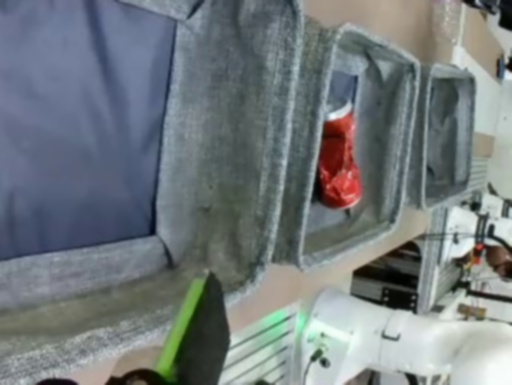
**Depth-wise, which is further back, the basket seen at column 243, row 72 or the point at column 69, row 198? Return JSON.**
{"answer": "basket seen at column 243, row 72"}

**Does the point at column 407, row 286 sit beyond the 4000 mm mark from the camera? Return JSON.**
{"answer": false}

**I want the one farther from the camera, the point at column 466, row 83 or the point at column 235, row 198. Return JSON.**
{"answer": "point at column 466, row 83"}

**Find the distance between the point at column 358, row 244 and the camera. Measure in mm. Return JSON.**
{"answer_mm": 599}

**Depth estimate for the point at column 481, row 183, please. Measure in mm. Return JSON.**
{"answer_mm": 2638}

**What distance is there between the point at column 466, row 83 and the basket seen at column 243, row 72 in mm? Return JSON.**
{"answer_mm": 685}

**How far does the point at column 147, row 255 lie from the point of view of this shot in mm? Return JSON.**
{"answer_mm": 408}

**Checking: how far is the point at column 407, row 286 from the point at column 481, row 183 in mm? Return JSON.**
{"answer_mm": 827}

